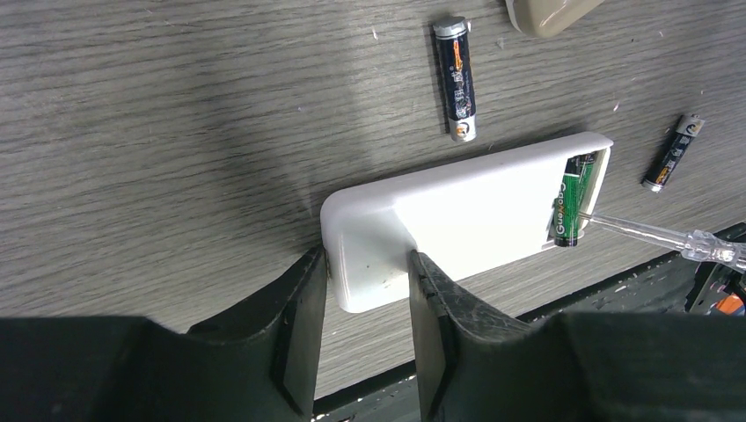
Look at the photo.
1. Would you say the white remote at pixel (x=457, y=211) is less than 1 inch from the gripper's fingertips? Write 1 for yes and 0 for no.
0
